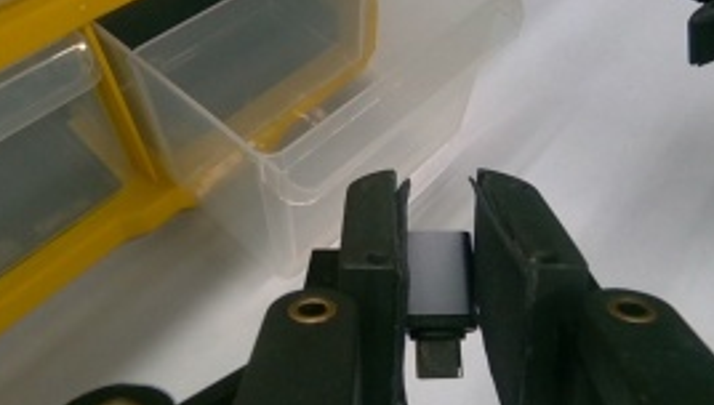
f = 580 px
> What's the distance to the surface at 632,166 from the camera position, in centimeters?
Approximately 29.1 centimeters
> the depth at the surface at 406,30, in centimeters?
Approximately 25.7 centimeters
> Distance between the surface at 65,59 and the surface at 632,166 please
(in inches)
Approximately 10.2 inches
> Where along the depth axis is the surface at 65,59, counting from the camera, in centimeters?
Approximately 18.1 centimeters
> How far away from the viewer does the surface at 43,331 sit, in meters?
Approximately 0.237 meters
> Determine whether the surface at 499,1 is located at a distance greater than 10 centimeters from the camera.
Yes
